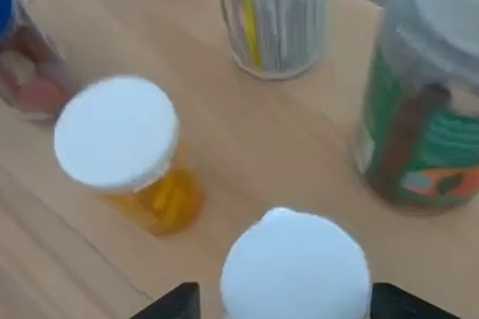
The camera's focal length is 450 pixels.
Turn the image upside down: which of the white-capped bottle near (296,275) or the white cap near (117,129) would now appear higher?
The white-capped bottle

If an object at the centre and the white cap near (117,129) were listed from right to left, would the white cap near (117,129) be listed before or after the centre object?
After

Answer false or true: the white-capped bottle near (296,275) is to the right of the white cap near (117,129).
True

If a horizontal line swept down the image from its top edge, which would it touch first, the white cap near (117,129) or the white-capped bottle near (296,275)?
The white cap

